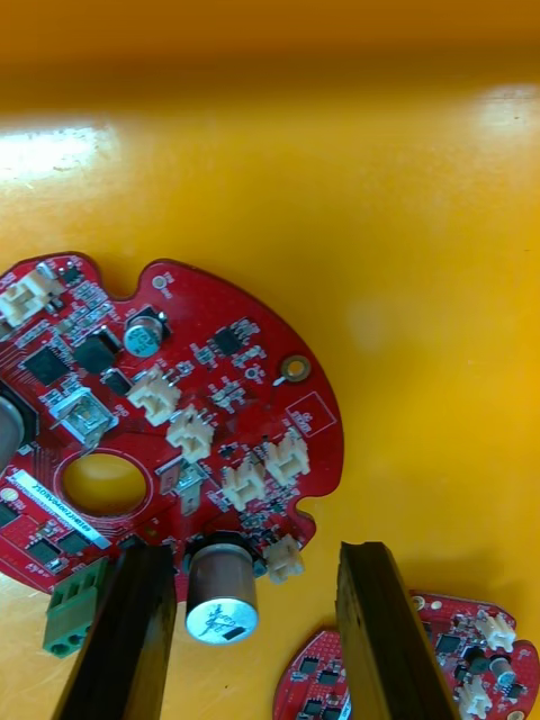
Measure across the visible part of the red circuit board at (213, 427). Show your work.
Actual size ≈ 6.8 cm
Endpoints: (39, 427), (341, 427)
Size in pixels = 341 − 39 = 302 px
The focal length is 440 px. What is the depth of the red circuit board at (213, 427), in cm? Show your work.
Distance = focal length × actual size / size in pixels = 440 × 6.8 / 302 = 9.9 cm
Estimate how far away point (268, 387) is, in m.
0.10
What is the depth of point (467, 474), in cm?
13.1
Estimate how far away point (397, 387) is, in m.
0.12
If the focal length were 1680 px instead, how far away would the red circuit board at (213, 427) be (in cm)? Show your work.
Distance = focal length × actual size / size in pixels = 1680 × 6.8 / 302 = 37.8 cm
